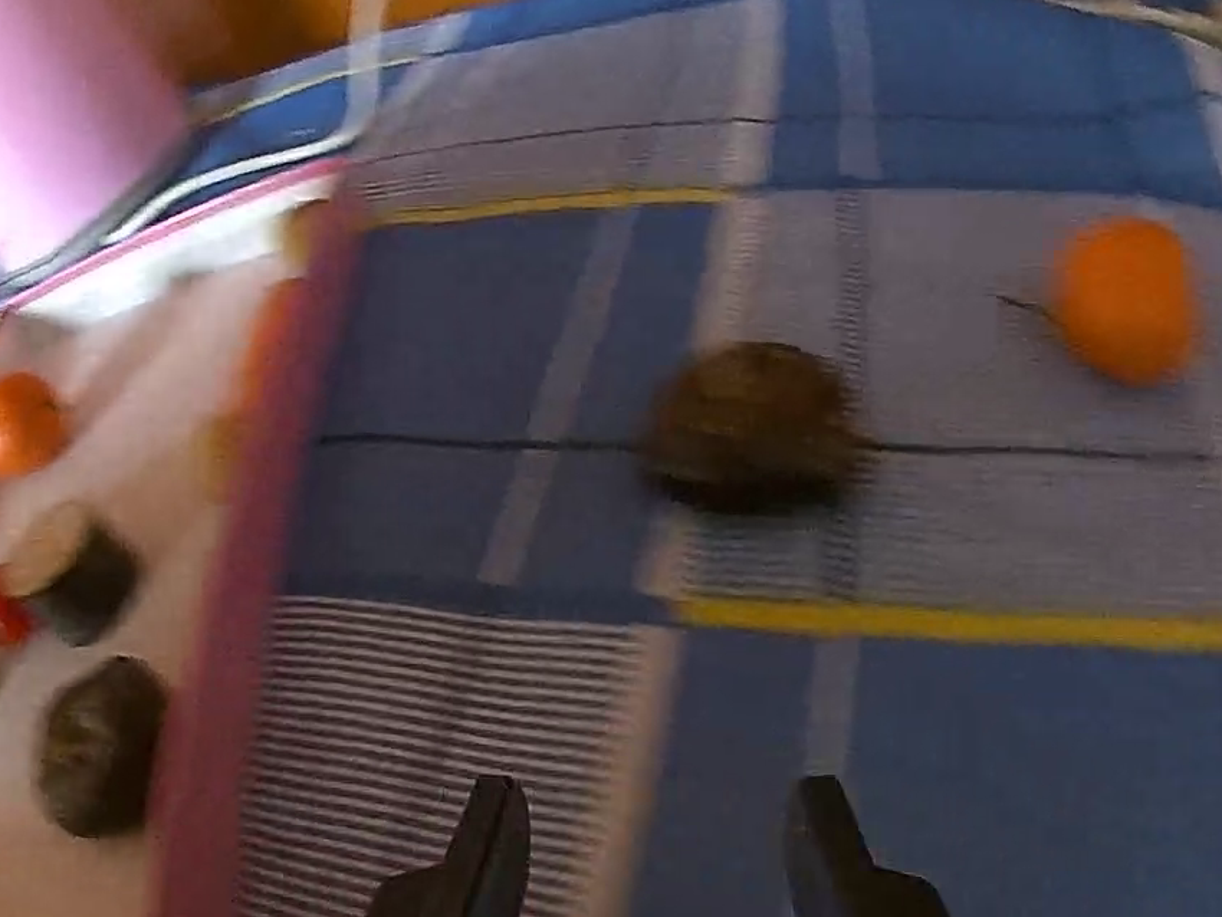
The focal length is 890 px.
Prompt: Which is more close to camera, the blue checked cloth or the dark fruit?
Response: Looking at the blue checked cloth and the dark fruit, the camera sits closer to the blue checked cloth.

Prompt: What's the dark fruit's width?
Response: From the image, the width of the dark fruit is estimated at 0.046 m.

